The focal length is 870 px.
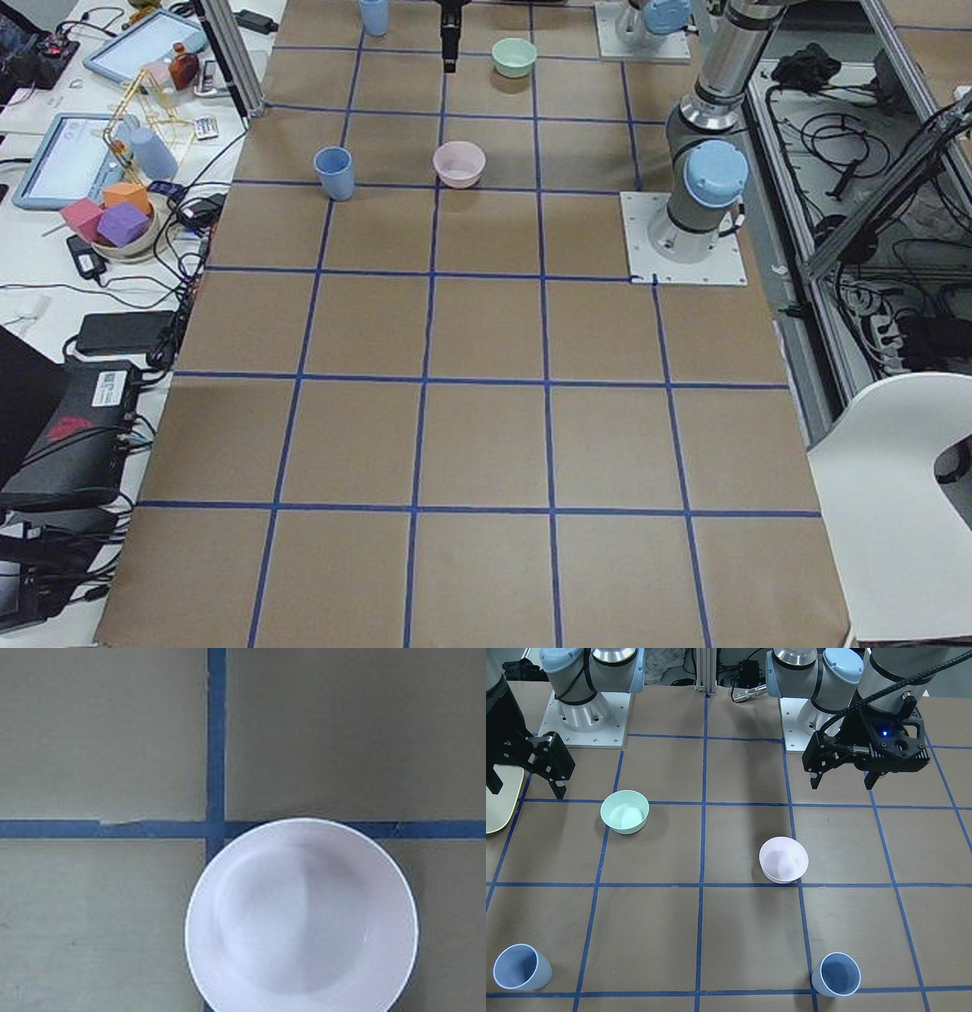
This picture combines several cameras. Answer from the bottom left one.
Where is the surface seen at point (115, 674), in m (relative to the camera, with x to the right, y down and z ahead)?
(-0.070, -0.084, 0.472)

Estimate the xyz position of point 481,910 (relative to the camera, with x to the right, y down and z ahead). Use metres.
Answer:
(0.133, 0.045, 0.489)

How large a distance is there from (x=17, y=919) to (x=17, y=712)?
11.5 cm

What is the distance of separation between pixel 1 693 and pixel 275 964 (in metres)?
0.212

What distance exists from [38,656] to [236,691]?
109 mm

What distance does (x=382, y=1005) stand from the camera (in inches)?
17.57

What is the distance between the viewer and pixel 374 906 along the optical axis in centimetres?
47.0

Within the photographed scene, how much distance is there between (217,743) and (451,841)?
0.461 ft

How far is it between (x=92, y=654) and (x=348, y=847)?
0.173 m

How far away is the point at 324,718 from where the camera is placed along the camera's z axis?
1.568 ft

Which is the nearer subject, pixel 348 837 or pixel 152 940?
pixel 348 837

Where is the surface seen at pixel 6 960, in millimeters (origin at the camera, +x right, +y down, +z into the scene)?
(-132, 73, 480)

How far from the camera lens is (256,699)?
1.561 feet

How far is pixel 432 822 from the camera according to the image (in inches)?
19.08

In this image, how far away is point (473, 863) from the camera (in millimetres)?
487

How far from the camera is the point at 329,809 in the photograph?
482 mm

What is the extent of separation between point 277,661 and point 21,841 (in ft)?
0.563

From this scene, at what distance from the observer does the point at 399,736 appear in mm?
481

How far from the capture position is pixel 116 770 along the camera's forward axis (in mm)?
475
